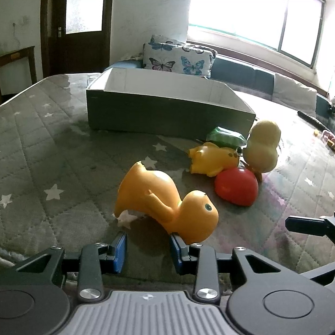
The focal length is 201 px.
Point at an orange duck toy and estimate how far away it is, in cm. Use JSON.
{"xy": [166, 203], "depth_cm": 15.7}
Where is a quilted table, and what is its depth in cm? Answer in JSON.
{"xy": [21, 171], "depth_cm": 23.7}
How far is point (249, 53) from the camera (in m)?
1.957
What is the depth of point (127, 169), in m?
0.255
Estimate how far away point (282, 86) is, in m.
1.530
